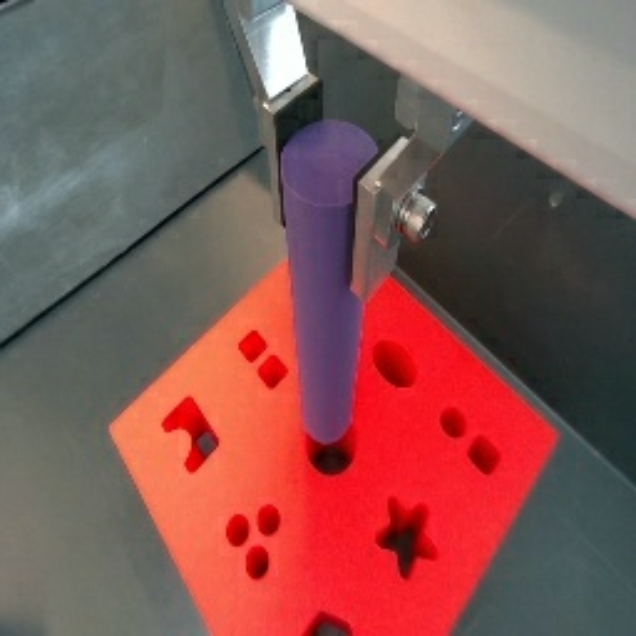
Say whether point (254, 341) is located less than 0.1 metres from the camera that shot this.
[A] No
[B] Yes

A

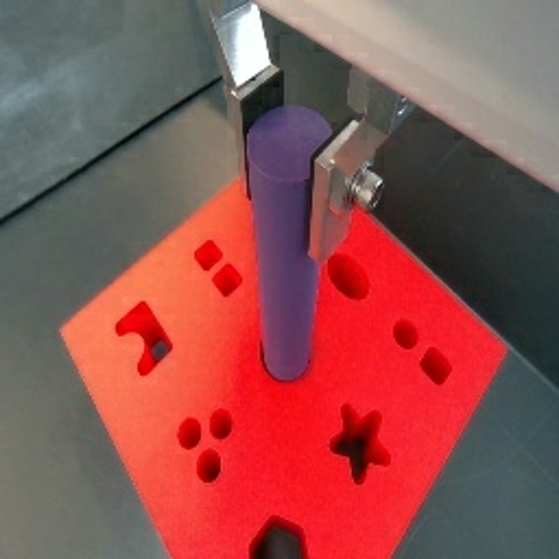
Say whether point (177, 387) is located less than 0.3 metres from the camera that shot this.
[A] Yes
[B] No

A

